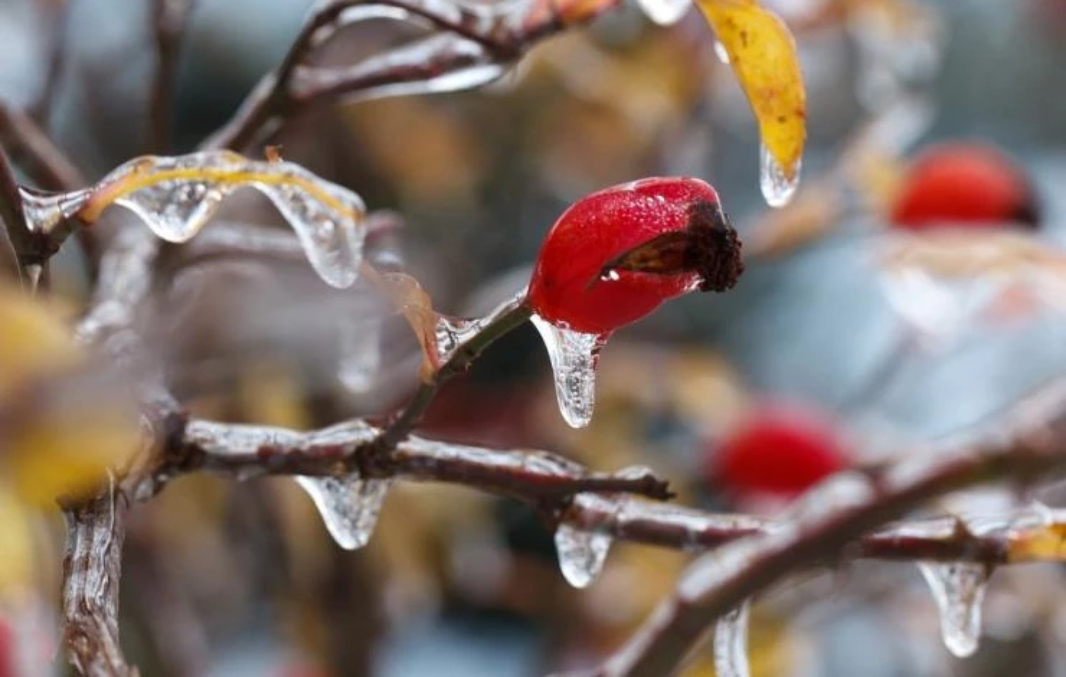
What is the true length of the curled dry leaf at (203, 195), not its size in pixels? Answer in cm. Somewhere around 2.5 cm.
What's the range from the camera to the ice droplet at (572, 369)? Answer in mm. The camera is 158 mm from the ice droplet at (572, 369).
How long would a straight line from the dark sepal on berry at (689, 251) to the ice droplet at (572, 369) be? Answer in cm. Just about 1.5 cm.
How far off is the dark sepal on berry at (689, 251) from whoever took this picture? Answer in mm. I'd say 149 mm.
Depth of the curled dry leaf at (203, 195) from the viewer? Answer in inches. 6.2 in.
